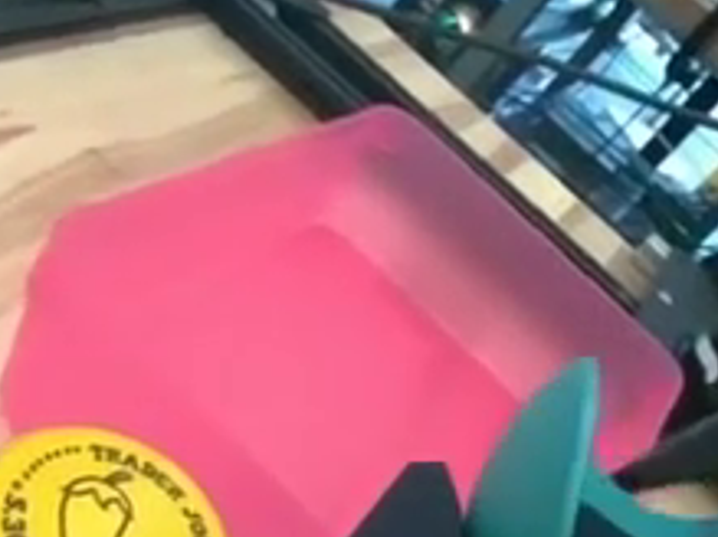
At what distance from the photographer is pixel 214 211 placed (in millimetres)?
398

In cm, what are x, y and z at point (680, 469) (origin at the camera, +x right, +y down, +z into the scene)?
(4.9, 3.1, 15.8)

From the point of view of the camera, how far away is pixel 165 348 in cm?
39.4

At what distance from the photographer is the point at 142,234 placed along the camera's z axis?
0.356 m

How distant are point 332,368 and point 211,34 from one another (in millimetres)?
245

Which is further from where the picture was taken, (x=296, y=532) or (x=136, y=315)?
(x=136, y=315)

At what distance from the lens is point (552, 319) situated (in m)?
0.509

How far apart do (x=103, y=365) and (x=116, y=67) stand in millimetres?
255

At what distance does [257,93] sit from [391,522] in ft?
1.683

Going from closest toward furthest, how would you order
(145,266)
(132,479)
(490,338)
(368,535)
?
(368,535), (132,479), (145,266), (490,338)

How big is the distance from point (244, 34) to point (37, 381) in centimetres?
34.2

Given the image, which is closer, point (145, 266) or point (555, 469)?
point (555, 469)

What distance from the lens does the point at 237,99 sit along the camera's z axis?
1.859 ft

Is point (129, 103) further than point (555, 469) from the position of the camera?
Yes

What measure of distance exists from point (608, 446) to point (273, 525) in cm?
21.6

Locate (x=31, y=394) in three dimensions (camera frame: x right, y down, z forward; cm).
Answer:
(-9.8, 3.8, 32.0)

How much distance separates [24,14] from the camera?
0.483 meters

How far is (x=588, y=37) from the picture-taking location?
9.106 feet

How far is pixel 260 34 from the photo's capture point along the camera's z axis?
24.06 inches

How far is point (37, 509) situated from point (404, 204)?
364 mm

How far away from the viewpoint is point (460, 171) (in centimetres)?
51.3

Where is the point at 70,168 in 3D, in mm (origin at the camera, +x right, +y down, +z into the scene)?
(-118, -40, 441)

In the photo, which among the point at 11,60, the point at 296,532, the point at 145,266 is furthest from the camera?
the point at 11,60
